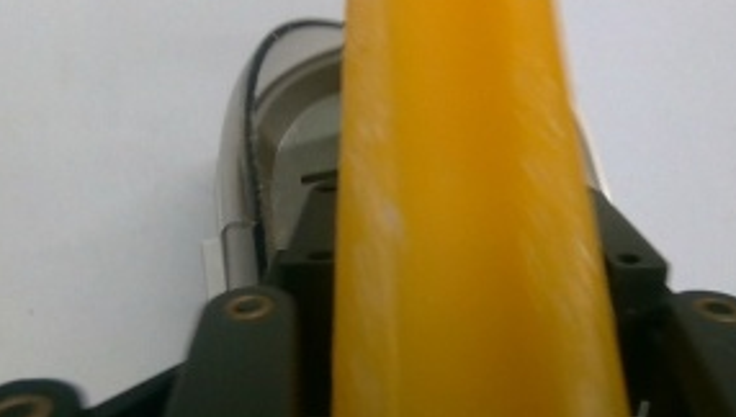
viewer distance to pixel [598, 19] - 20.9 centimeters
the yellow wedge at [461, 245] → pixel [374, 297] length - 1.3 centimeters
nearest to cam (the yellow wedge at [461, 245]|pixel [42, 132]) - The yellow wedge at [461, 245]
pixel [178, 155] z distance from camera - 17.2 centimeters
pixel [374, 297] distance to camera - 7.2 centimeters
